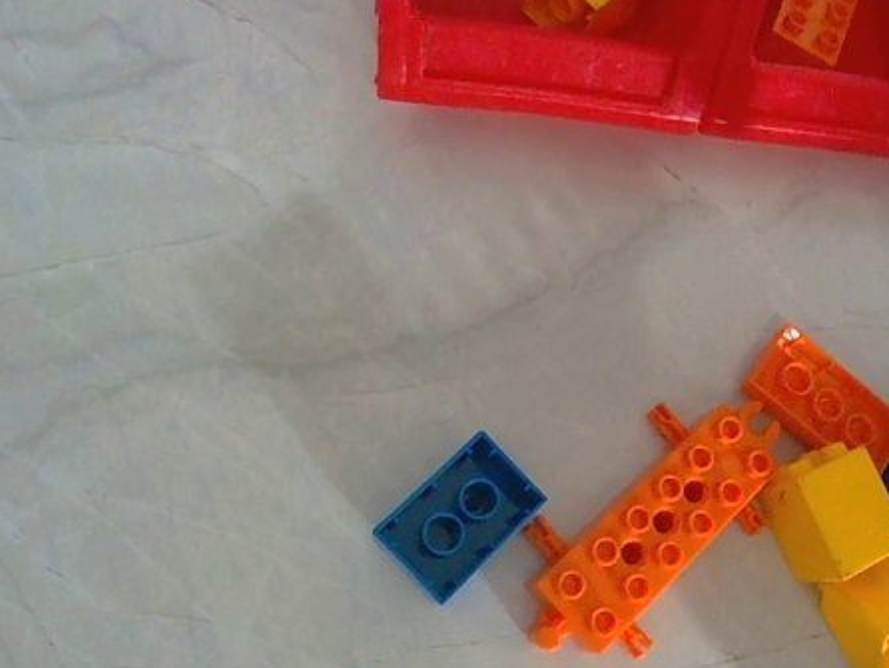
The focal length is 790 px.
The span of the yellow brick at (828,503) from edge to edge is 4 cm.
